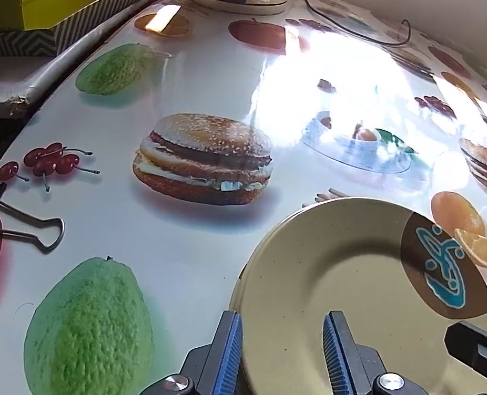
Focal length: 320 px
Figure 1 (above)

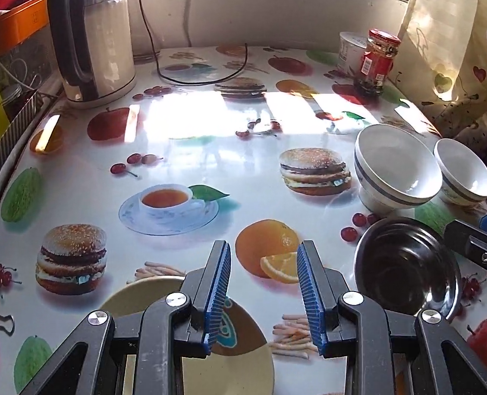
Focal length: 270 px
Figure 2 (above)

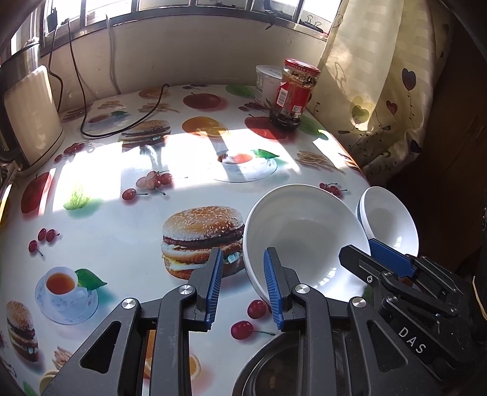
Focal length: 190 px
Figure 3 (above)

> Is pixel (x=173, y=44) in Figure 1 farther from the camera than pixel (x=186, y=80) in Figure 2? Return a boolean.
false
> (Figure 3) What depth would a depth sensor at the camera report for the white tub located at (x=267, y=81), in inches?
approx. 13.2 inches
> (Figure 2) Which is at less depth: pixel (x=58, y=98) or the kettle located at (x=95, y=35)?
the kettle located at (x=95, y=35)
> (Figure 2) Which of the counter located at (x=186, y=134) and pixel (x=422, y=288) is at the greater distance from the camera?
the counter located at (x=186, y=134)
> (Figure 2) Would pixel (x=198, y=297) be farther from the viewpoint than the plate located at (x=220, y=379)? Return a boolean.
false
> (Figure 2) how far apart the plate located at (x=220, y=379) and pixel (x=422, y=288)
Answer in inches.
approx. 8.7 inches
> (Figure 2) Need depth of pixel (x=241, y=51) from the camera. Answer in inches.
approx. 21.7 inches
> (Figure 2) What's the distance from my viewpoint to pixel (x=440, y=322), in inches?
approx. 2.2 inches
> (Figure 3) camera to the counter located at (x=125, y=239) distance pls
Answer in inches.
approx. 6.8 inches
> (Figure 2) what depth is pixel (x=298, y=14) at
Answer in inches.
approx. 20.8 inches
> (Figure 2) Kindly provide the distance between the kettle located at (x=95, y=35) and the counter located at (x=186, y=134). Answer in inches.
approx. 8.8 inches
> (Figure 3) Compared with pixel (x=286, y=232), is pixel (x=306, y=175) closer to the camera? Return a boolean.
false
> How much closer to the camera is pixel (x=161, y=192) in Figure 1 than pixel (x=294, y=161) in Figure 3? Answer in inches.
3.7 inches
